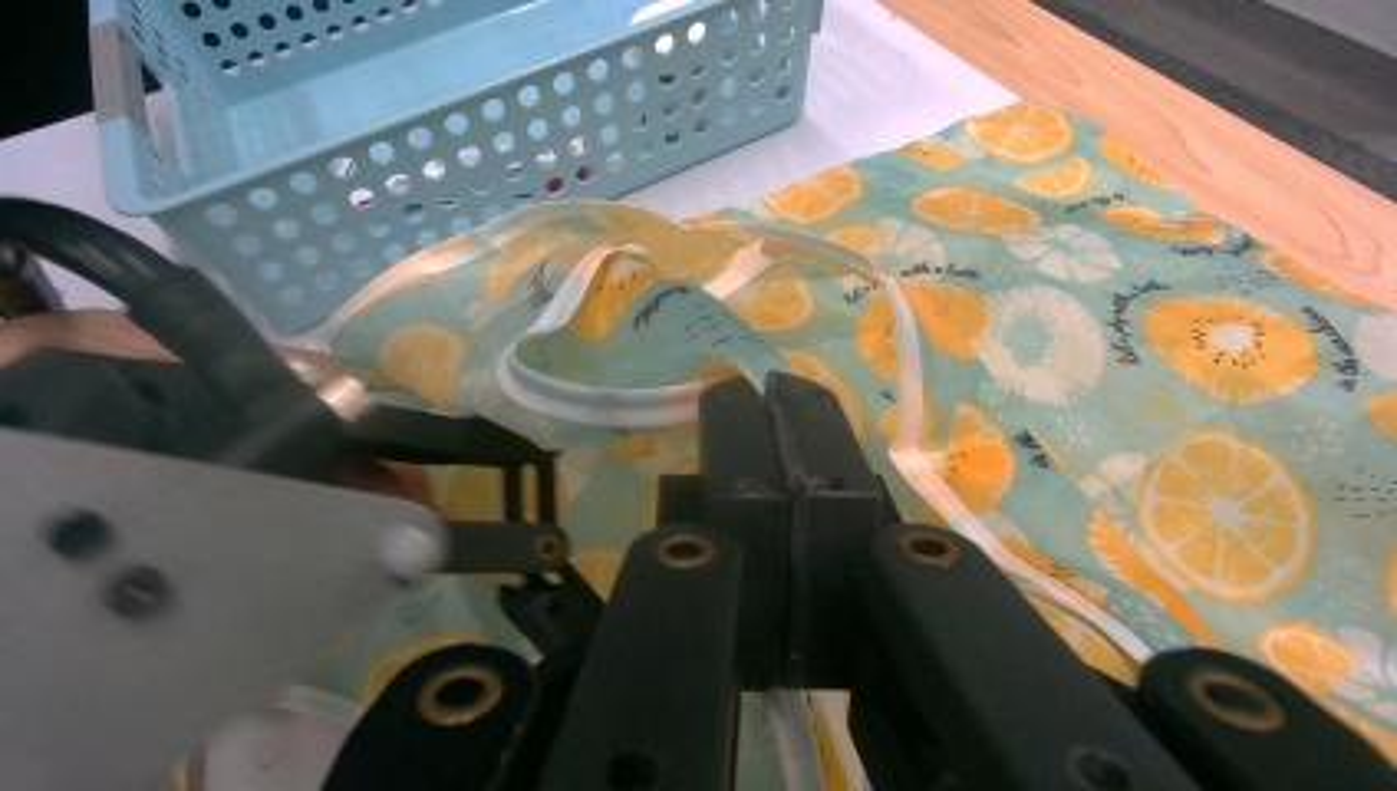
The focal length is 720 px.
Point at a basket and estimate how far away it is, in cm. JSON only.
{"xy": [495, 163], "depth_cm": 29.2}
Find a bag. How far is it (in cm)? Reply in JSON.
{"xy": [1217, 331], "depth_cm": 24.0}
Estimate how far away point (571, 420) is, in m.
0.168
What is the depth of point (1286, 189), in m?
0.336
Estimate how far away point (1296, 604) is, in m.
0.205
